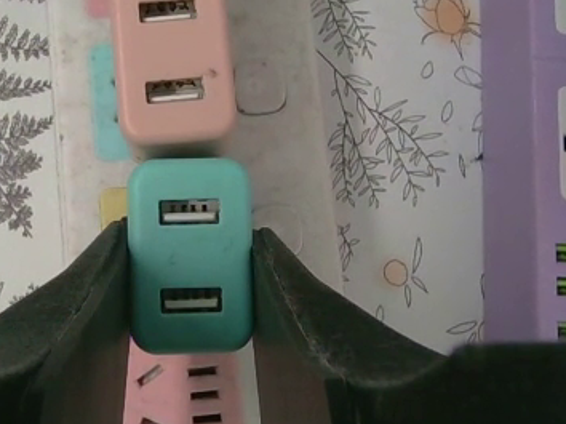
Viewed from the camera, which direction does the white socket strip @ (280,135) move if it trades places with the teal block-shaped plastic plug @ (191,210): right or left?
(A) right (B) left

B

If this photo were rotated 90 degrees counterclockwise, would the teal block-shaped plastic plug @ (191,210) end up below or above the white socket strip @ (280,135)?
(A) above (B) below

B

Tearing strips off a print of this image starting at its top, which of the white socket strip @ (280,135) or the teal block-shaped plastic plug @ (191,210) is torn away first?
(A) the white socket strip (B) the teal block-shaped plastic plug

A

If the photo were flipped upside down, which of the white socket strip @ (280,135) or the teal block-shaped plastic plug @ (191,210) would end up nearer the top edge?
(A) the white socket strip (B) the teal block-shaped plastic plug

B

